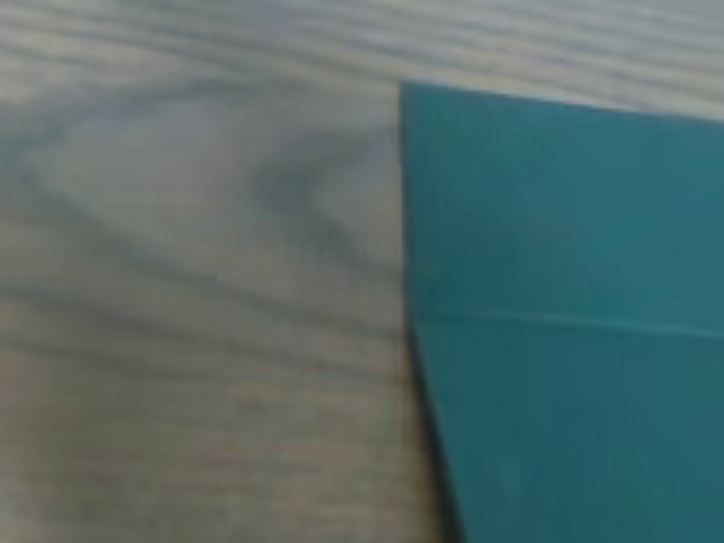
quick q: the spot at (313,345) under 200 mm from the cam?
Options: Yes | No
No

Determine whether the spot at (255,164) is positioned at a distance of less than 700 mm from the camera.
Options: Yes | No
Yes

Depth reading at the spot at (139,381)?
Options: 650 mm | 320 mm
320 mm

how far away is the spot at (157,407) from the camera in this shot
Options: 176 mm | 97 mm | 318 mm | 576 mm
318 mm

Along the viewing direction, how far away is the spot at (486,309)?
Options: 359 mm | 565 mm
359 mm

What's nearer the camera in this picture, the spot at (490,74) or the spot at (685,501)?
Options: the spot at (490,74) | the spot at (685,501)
the spot at (685,501)

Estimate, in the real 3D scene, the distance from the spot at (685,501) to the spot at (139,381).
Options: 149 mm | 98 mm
149 mm

